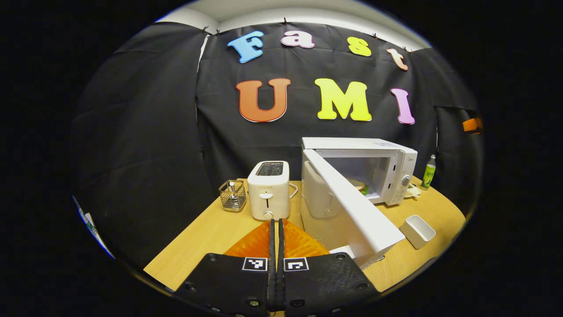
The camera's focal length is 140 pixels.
Prompt: Would you say the white oven door seen at <352, 207> or the white box-shaped microwave oven seen at <387, 169> is farther from the camera?
Response: Comparing how far the white oven door seen at <352, 207> and the white box-shaped microwave oven seen at <387, 169> are from the camera, the farther is the white box-shaped microwave oven.

Prompt: Would you say the spot at pixel <192, 174> or the pale wooden desk seen at <211, 233> is farther from the camera?
Response: Comparing how far the spot at pixel <192, 174> and the pale wooden desk seen at <211, 233> are from the camera, the farther is the spot at pixel <192, 174>.

Prompt: Would you say the spot at pixel <213, 220> or the spot at pixel <366, 168> is farther from the camera?
Response: Comparing how far the spot at pixel <213, 220> and the spot at pixel <366, 168> are from the camera, the farther is the spot at pixel <366, 168>.

Prompt: Would you say the spot at pixel <315, 145> or the spot at pixel <254, 246> is farther from the camera?
Response: Comparing how far the spot at pixel <315, 145> and the spot at pixel <254, 246> are from the camera, the farther is the spot at pixel <315, 145>.

Prompt: Would you say the spot at pixel <279, 186> or the spot at pixel <166, 119> is farther from the camera?
Response: Comparing how far the spot at pixel <279, 186> and the spot at pixel <166, 119> are from the camera, the farther is the spot at pixel <166, 119>.

